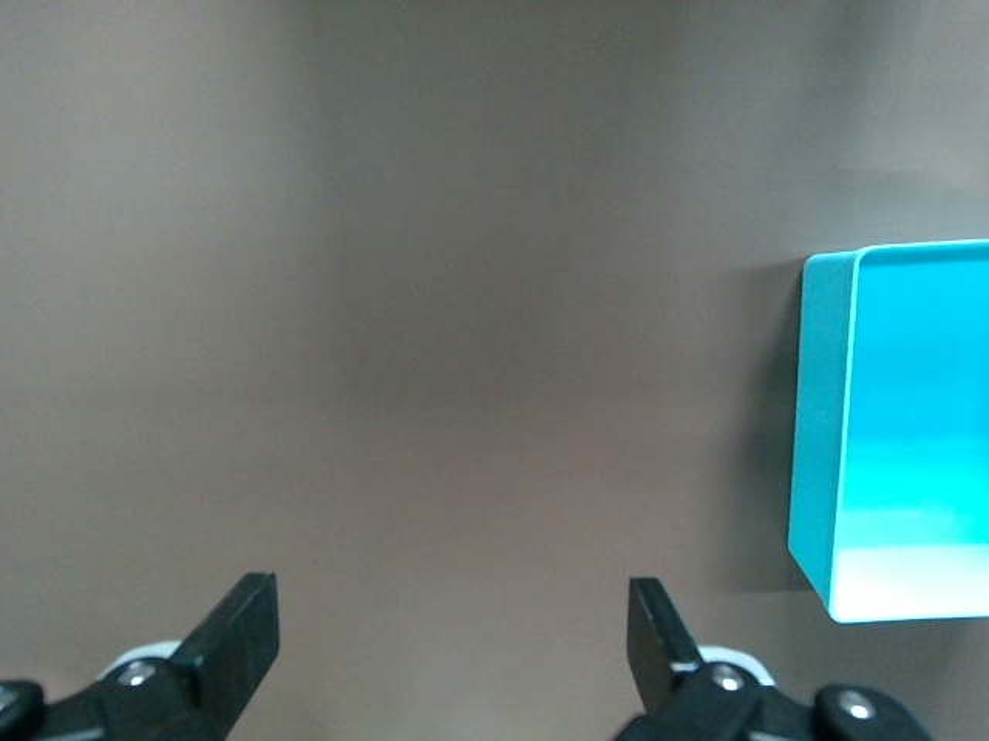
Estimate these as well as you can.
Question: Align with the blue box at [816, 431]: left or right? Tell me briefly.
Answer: right

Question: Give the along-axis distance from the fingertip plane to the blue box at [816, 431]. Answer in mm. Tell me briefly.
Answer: Around 310 mm forward.

